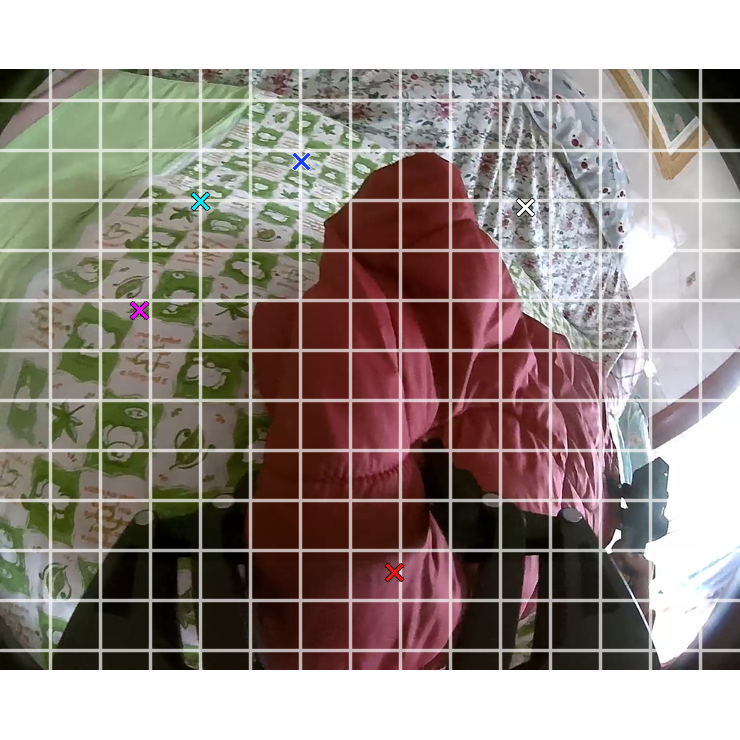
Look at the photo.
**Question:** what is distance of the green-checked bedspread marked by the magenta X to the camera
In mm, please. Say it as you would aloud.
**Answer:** one hundred forty millimetres

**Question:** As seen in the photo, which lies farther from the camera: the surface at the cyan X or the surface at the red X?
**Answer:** the surface at the cyan X

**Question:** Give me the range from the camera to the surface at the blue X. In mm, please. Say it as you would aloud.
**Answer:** three hundred twenty-nine millimetres

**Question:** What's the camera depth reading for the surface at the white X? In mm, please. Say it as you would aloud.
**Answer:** four hundred fifty-five millimetres

